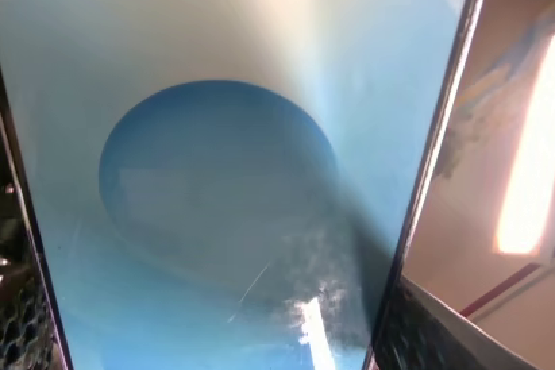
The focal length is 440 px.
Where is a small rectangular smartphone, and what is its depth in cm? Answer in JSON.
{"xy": [226, 30], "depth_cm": 6.4}
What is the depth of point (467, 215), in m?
2.00
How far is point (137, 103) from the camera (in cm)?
7.0
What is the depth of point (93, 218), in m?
0.08
